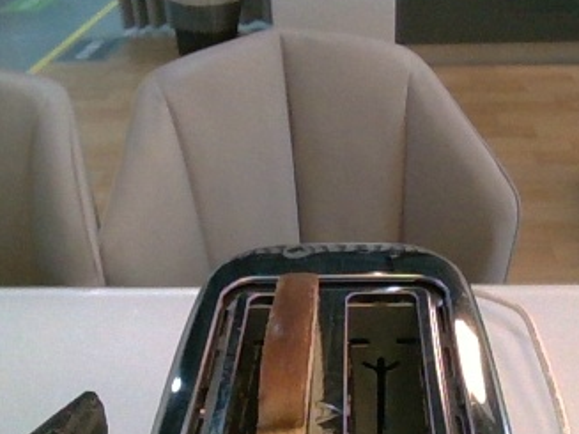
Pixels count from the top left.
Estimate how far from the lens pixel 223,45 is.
Roughly 34.8in from the viewpoint.

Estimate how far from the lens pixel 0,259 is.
Roughly 34.1in from the viewpoint.

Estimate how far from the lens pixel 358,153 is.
Roughly 35.7in from the viewpoint.

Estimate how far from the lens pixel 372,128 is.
Roughly 35.5in from the viewpoint.

